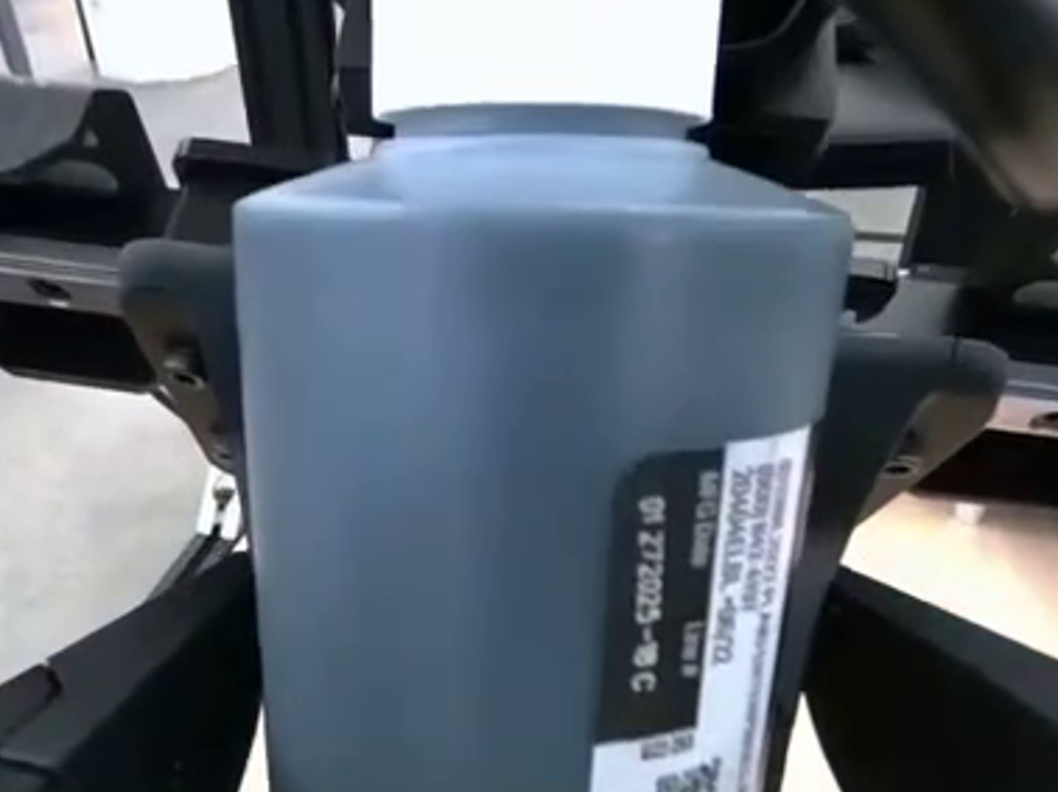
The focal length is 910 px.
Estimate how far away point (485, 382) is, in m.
0.063
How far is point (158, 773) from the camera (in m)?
0.074
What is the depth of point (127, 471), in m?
1.782
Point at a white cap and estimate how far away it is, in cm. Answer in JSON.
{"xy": [524, 15], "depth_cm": 7.1}
